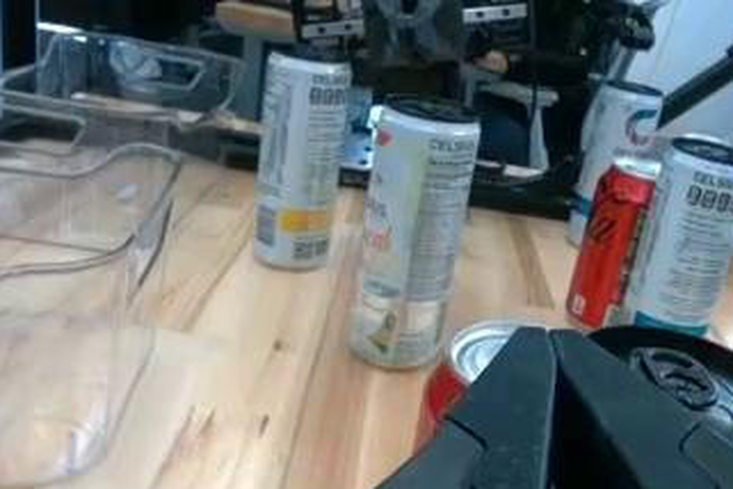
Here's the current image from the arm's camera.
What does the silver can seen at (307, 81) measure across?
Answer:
0.047 m.
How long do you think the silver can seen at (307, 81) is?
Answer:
0.130 m.
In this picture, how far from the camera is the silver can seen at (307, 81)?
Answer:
0.448 m.
